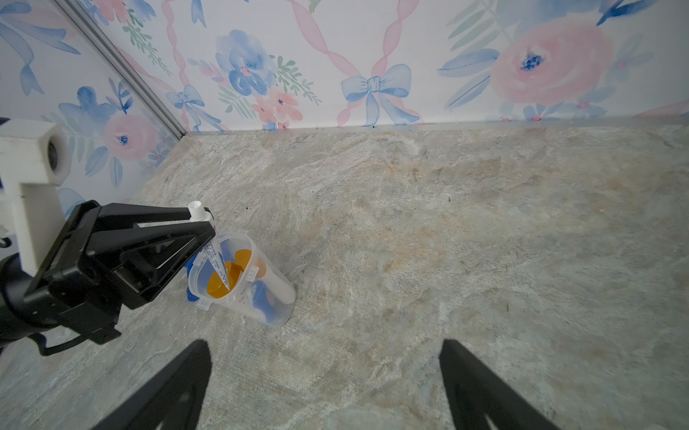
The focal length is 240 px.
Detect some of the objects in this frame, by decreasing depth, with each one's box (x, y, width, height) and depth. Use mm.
- yellow plastic object: [235, 249, 17, 22], 292 mm
- yellow plastic object: [207, 261, 36, 38], 288 mm
- blue plastic object: [252, 281, 23, 43], 287 mm
- clear plastic container: [188, 231, 108, 95], 278 mm

